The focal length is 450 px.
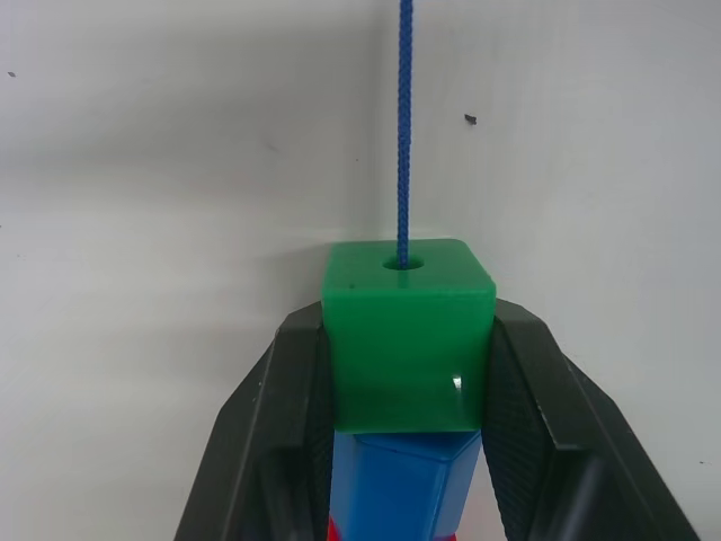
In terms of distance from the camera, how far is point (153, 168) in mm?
96

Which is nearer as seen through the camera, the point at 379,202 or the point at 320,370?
the point at 320,370

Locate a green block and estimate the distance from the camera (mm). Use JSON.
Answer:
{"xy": [407, 333], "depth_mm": 76}

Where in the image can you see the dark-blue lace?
(403, 124)

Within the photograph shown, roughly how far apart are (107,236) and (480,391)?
88 mm

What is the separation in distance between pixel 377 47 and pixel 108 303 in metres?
0.09

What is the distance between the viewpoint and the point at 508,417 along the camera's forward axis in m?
0.07

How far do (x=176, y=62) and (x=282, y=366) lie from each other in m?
0.06

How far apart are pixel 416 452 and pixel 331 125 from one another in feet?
0.22

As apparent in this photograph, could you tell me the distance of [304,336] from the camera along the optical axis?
0.07 meters

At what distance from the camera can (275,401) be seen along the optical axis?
6.3cm

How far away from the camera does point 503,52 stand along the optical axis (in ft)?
0.28

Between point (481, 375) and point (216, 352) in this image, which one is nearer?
point (481, 375)

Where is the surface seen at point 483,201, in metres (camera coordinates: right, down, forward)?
(0.027, -0.015, 0.095)

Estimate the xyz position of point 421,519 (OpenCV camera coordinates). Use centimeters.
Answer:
(1.3, 5.2, 9.2)

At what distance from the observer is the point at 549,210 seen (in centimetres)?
9.5

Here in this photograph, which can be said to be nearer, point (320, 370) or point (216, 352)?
point (320, 370)

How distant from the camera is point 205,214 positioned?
3.91 inches

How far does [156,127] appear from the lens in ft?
0.30

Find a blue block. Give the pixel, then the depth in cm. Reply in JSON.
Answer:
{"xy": [403, 487], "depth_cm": 8.9}
